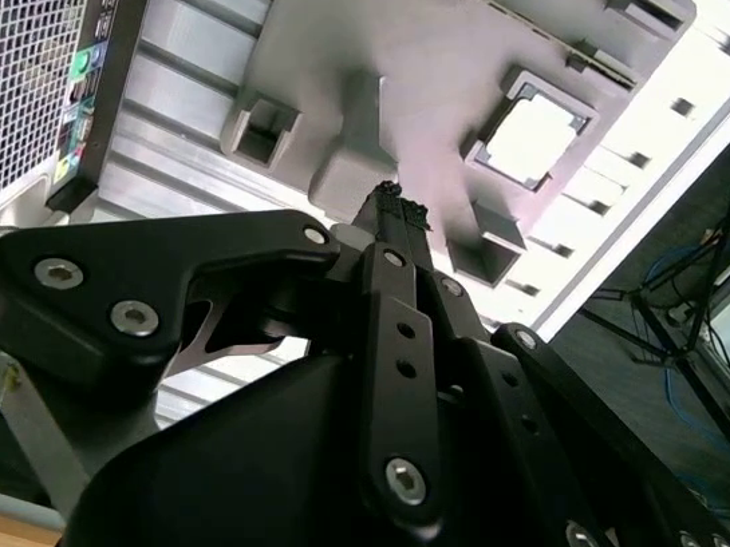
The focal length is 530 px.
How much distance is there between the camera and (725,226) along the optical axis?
1.181m

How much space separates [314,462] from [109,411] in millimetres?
29

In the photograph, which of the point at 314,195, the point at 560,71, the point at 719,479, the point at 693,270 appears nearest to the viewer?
the point at 314,195

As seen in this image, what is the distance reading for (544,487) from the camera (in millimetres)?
73

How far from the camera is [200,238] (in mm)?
95

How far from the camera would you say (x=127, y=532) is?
0.051 m

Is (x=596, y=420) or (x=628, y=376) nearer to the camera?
(x=596, y=420)

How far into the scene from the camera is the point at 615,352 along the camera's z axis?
1.523 m

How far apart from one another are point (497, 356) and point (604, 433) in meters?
0.024

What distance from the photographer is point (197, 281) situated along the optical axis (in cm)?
8.9

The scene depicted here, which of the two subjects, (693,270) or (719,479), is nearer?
(693,270)

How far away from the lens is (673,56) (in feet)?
1.036

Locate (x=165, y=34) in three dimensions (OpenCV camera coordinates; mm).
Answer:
(-120, -144, 310)

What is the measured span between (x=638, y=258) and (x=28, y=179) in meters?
1.407

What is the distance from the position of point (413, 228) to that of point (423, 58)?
0.648 feet

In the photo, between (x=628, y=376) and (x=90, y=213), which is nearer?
(x=90, y=213)

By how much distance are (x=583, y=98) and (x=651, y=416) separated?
1628mm

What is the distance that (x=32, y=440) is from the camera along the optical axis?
0.072 metres

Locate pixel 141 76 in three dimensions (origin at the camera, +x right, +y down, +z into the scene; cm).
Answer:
(-14.1, -12.4, 32.5)

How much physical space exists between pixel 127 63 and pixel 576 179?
0.295 metres

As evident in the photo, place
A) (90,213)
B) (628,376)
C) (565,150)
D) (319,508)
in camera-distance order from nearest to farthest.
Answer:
(319,508)
(565,150)
(90,213)
(628,376)

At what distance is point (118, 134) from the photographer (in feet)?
1.134

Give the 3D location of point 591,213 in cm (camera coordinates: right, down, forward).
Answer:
(15.9, -4.3, 37.6)
